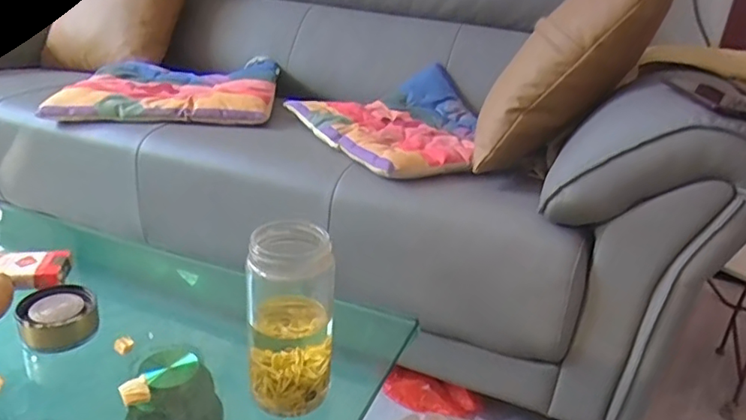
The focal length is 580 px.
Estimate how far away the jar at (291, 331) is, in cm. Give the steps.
Edges: (289, 220), (289, 417)
Physical size ≈ 16.2 cm
Size in the image = 417 - 220 = 197 px
Distance = focal length · physical size / size in the image = 580 · 16.2 / 197 = 47.7 cm
